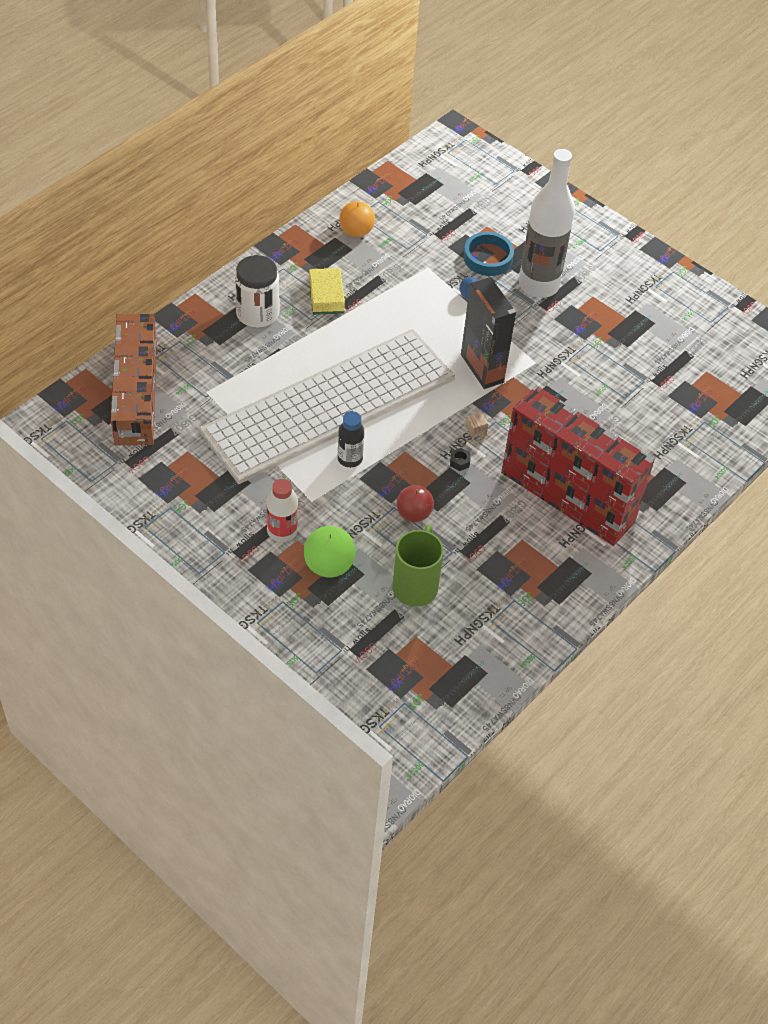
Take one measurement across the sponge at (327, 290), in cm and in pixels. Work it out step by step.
Physical size ≈ 5.7 cm
Edges: (310, 292), (342, 290)
Size in pixels = √((342 - 310)² + (292 - 290)²) = 32 px
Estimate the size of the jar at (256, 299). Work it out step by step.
Physical size ≈ 12.4 cm
Edges: (256, 255), (256, 326)
Size in pixels = 326 - 255 = 71 px
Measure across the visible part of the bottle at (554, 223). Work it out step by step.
Physical size ≈ 7.5 cm
Edges: (529, 218), (571, 227)
Size in pixels = √((571 - 529)² + (227 - 218)²) = 43 px
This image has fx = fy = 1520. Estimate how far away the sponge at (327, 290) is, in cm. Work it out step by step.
Distance = focal length · physical size / size in pixels = 1520 · 5.7 / 32 = 270.8 cm
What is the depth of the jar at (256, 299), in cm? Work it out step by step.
Distance = focal length · physical size / size in pixels = 1520 · 12.4 / 71 = 265.5 cm
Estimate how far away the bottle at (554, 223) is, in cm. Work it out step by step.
Distance = focal length · physical size / size in pixels = 1520 · 7.5 / 43 = 265.1 cm
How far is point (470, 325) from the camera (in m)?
2.595
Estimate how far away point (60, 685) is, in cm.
271.9
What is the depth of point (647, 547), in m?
2.455
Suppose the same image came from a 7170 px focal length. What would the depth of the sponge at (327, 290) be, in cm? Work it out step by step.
Distance = focal length · physical size / size in pixels = 7170 · 5.7 / 32 = 1277.2 cm
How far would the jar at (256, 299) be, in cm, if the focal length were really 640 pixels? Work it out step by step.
Distance = focal length · physical size / size in pixels = 640 · 12.4 / 71 = 111.8 cm
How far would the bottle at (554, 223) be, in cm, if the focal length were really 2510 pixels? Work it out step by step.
Distance = focal length · physical size / size in pixels = 2510 · 7.5 / 43 = 437.8 cm
